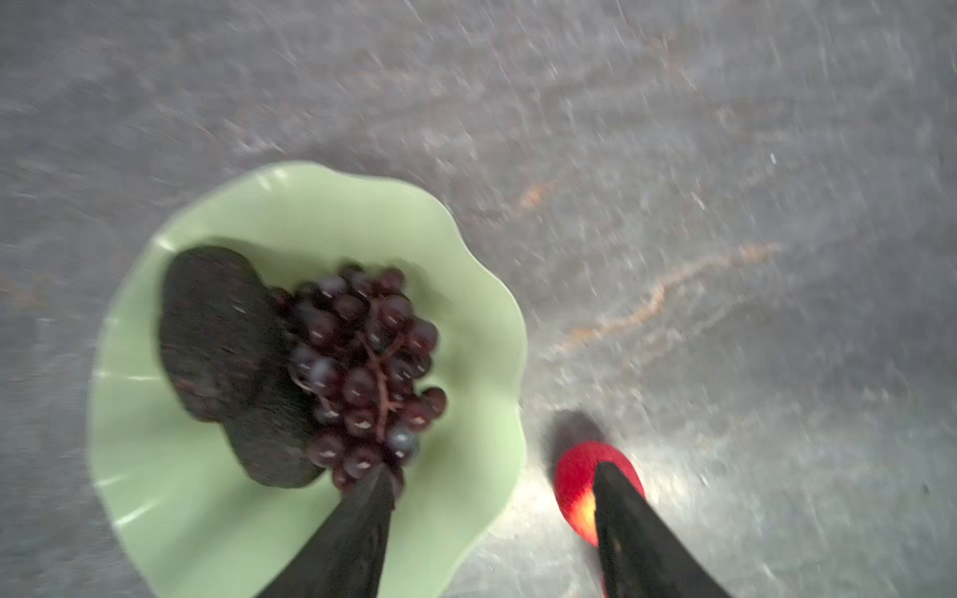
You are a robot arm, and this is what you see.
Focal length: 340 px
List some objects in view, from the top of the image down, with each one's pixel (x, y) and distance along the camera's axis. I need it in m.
red grape bunch: [358, 346]; 0.190 m
light green bowl: [171, 486]; 0.181 m

